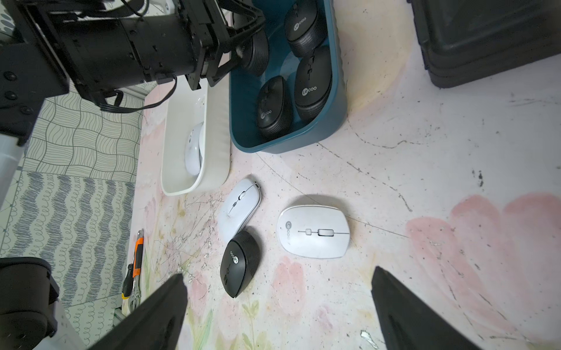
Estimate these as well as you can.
the black mouse at pixel (273, 118) distance from lens (m) ... 0.28
the white mouse at pixel (312, 227) longest dimension (m) ... 0.09
far object the white mouse at pixel (312, 227) vs the black case at pixel (480, 38) ... white mouse
